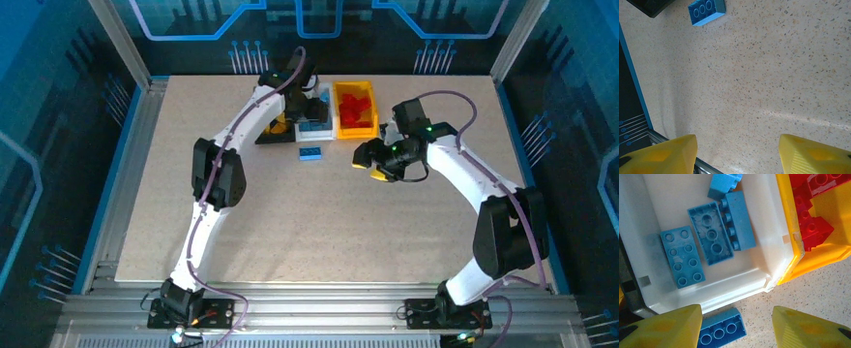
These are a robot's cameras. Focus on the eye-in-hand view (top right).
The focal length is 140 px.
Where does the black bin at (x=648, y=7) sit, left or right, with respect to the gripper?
Left
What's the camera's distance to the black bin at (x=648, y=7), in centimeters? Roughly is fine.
About 28 centimeters
